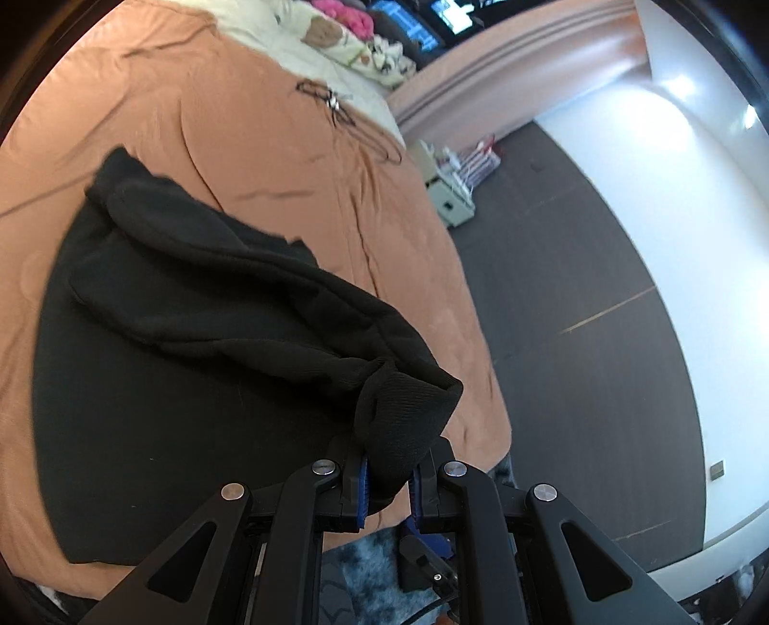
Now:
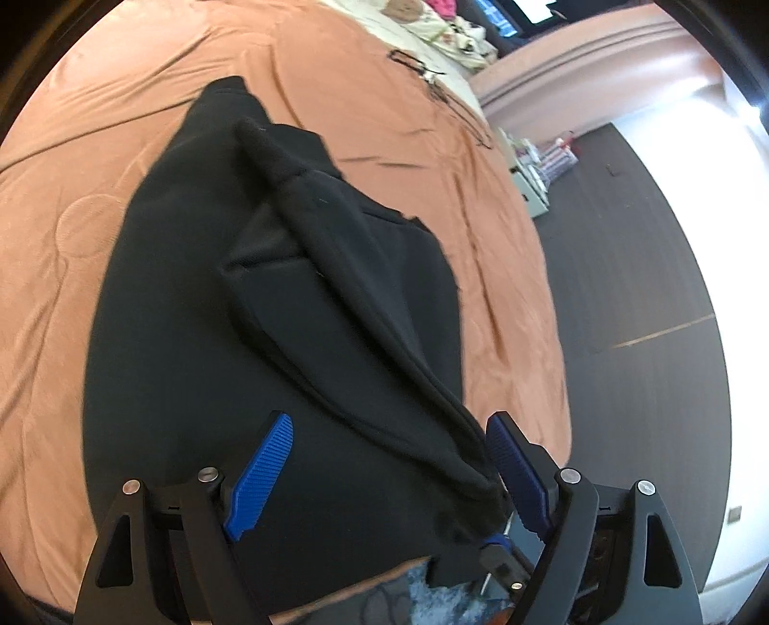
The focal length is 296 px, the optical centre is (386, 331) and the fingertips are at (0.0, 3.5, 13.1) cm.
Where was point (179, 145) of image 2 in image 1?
[82, 211]
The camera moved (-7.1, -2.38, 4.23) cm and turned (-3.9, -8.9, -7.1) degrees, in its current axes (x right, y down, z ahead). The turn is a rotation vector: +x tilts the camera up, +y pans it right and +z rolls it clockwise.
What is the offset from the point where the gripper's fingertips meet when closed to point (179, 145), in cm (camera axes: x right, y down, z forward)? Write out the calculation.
In image 1: (82, 211)
Lens distortion: too large to triangulate
Depth by eye ≈ 13.2 cm
Right of the camera ≈ -13.9 cm
Down from the camera ≈ -12.5 cm
From the fingertips = (right, down, depth) - fingertips = (-13.9, -12.5, 13.2) - (0.0, 3.5, 13.1) = (-13.9, -16.0, 0.1) cm
Between the fingers? no
